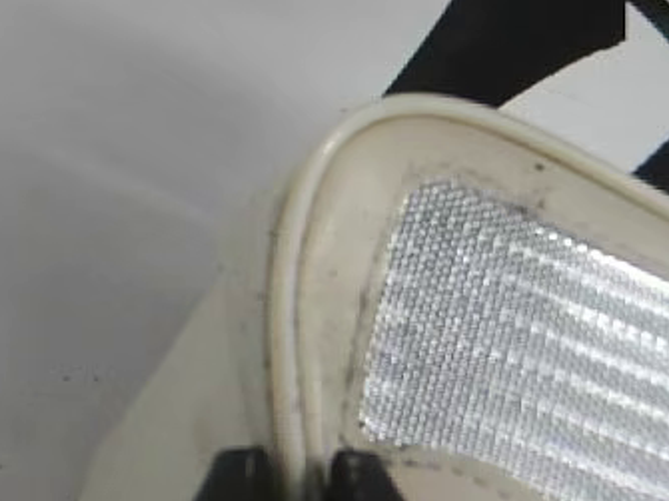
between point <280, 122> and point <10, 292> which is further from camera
That's point <280, 122>.
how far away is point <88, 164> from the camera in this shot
Close to 10.2 in.
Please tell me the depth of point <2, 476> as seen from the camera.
Approximately 9.0 in.
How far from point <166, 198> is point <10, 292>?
Estimated: 1.9 in.
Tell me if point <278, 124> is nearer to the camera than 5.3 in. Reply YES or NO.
NO
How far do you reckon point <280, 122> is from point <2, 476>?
They're about 4.9 in apart.
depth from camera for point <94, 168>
Looks like 10.2 in.
